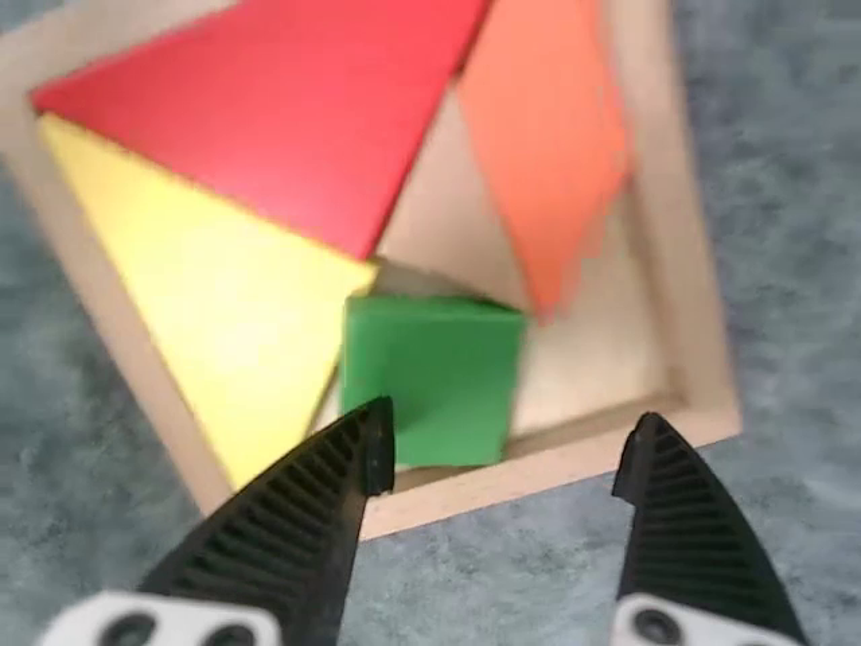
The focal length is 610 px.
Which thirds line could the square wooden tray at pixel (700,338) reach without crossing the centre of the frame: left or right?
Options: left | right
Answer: right
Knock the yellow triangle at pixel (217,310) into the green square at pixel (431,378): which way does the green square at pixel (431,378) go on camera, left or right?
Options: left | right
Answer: right
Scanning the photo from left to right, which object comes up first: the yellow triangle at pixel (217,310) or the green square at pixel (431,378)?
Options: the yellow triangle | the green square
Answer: the yellow triangle
